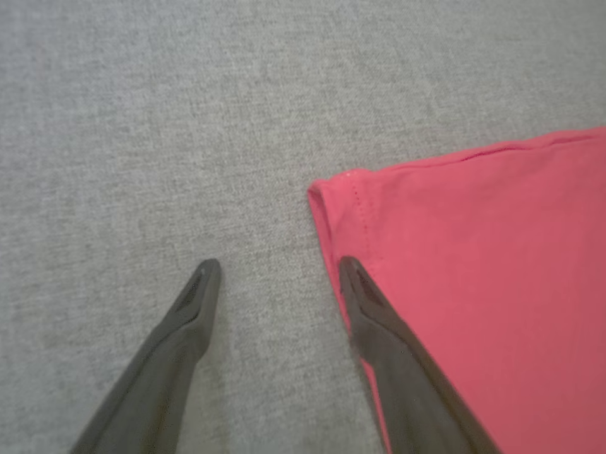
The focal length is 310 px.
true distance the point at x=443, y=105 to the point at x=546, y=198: 6 cm
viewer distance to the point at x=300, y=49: 12 cm
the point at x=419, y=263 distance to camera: 11 cm
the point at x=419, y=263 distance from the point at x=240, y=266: 6 cm
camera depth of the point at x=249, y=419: 9 cm
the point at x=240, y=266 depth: 10 cm
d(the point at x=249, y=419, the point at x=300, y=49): 13 cm
